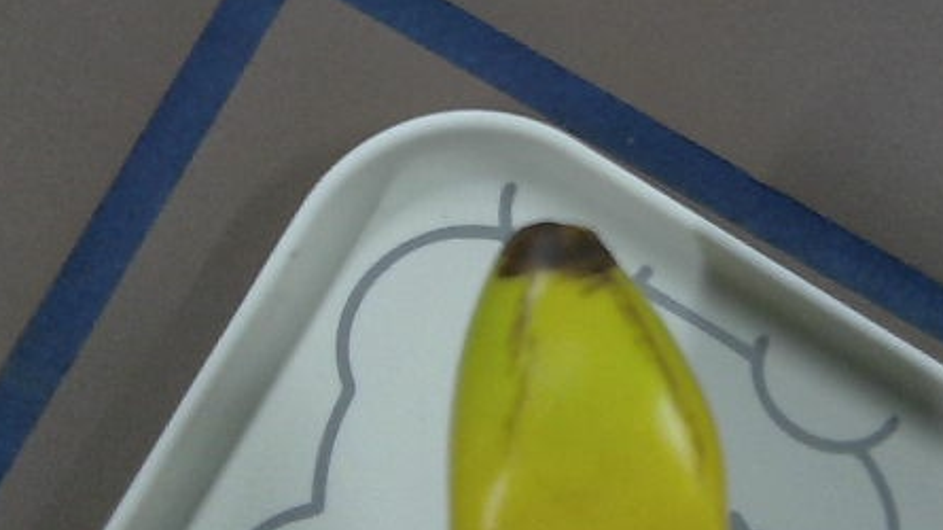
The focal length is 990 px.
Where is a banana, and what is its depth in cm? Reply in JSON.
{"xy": [590, 520], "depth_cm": 11.5}
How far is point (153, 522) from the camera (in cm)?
16.9
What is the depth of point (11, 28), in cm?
17.7
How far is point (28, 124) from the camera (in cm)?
17.6
